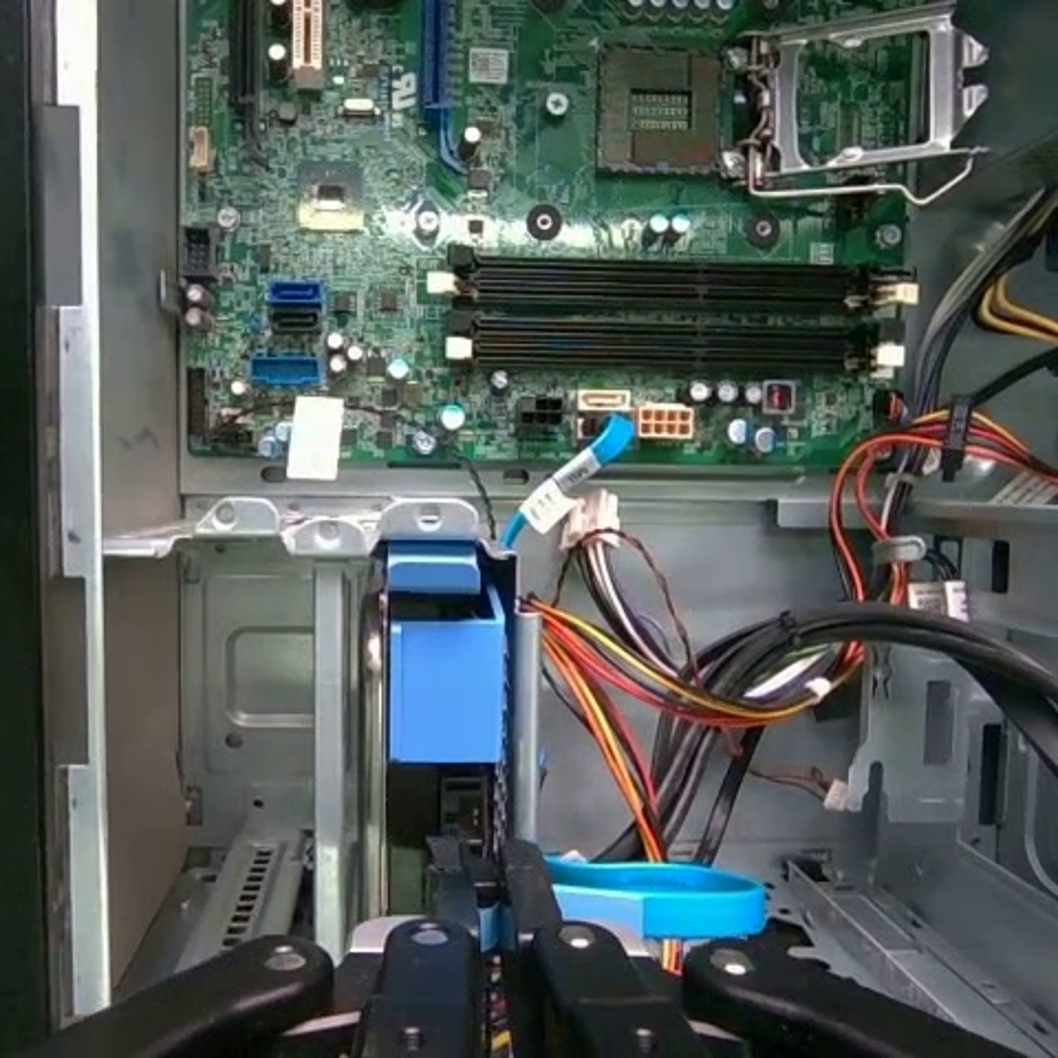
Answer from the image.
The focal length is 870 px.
Q1. What's the processor chip located at [660, 98]'s width (inches)? Leave out the unit.
A1. 1.6

Q2. Find the distance between the processor chip located at [660, 98] and the camera. [inches] Leave out the unit.
A2. 11.4

